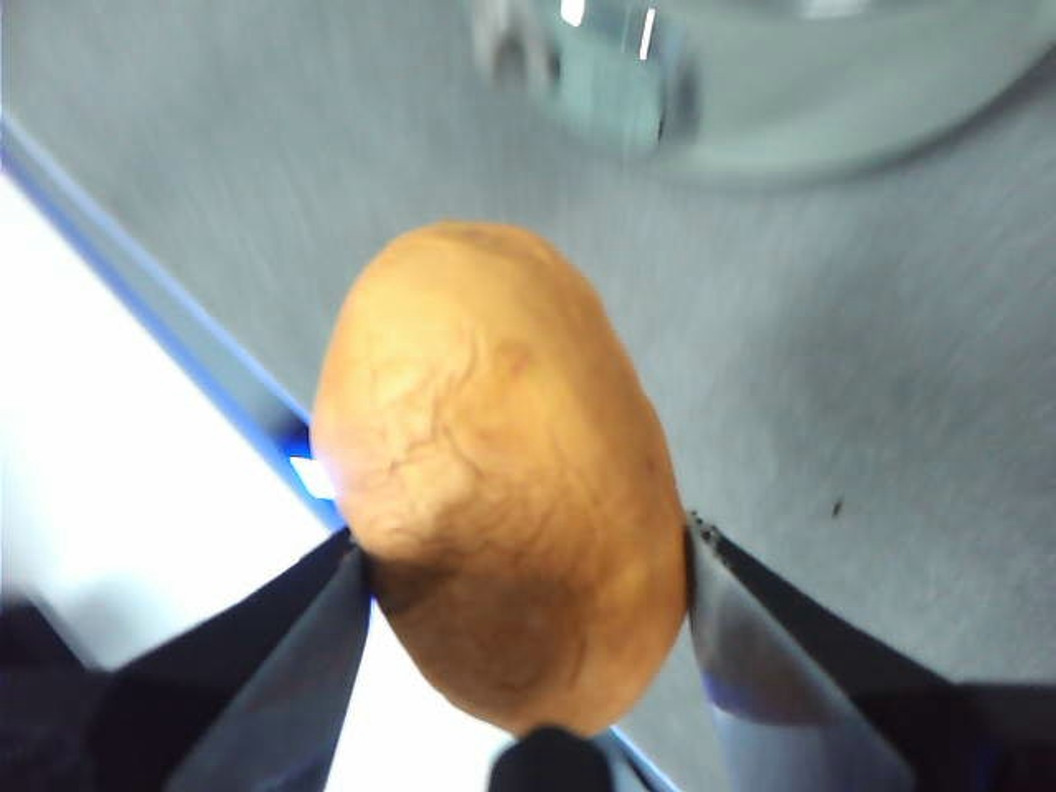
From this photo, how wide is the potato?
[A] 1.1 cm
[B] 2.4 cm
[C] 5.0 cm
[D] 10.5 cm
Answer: C
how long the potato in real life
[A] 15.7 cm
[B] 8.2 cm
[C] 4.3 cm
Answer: B
